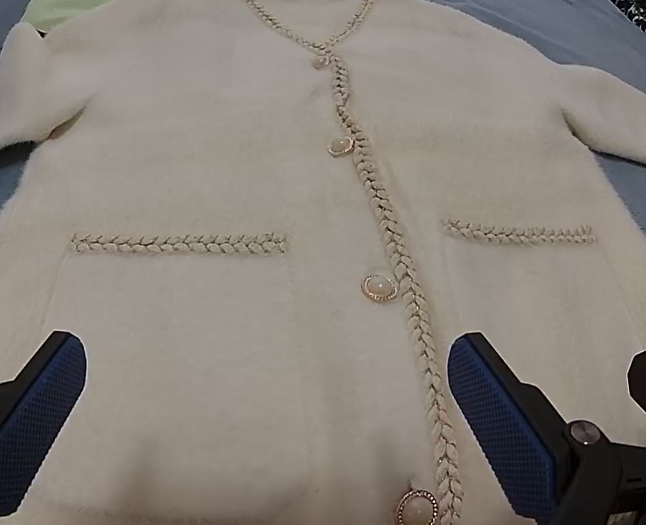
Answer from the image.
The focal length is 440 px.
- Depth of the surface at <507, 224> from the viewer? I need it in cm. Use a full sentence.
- The surface at <507, 224> lies at roughly 31.5 centimetres from the camera.
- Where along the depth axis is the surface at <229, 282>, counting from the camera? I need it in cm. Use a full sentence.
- The surface at <229, 282> sits 26.4 centimetres from the camera.
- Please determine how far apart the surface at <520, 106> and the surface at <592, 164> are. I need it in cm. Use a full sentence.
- The 3D distance between the surface at <520, 106> and the surface at <592, 164> comes to 9.6 centimetres.
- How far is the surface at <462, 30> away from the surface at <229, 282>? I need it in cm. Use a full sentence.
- Measured in 3D, the distance from the surface at <462, 30> to the surface at <229, 282> is 44.7 centimetres.
